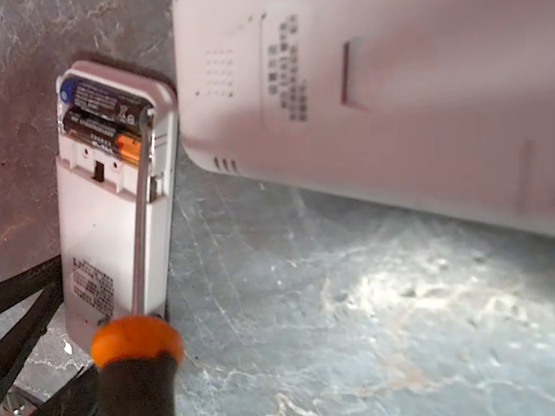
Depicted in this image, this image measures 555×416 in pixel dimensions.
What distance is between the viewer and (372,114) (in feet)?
0.356

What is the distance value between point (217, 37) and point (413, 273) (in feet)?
0.241

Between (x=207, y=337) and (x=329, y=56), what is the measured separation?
11.2cm

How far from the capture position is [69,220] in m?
0.178

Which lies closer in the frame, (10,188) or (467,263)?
(467,263)

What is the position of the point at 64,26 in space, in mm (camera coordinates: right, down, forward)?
(-82, -68, 169)

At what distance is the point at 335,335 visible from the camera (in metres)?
0.151

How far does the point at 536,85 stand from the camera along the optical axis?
9.4 cm

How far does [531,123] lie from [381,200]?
2.9 centimetres

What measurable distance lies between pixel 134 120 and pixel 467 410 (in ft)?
0.386

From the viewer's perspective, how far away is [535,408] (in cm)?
13.0

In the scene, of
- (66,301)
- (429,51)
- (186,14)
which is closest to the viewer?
(429,51)

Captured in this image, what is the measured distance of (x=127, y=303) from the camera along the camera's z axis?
0.173 m

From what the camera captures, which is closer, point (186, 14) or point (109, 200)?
point (186, 14)

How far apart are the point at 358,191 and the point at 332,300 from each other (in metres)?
0.043

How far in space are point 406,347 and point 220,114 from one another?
7.6 centimetres

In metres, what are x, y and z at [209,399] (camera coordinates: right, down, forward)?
(-0.028, 0.073, 0.192)

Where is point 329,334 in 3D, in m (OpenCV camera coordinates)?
(0.013, 0.035, 0.152)

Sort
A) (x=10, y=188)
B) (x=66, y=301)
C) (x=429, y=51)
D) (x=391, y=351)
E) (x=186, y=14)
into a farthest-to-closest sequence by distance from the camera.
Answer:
(x=10, y=188)
(x=66, y=301)
(x=391, y=351)
(x=186, y=14)
(x=429, y=51)

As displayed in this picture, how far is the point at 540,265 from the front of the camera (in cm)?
12.0

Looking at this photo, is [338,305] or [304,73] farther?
[338,305]

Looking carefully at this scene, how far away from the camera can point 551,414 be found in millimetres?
129

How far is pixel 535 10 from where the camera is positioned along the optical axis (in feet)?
0.299
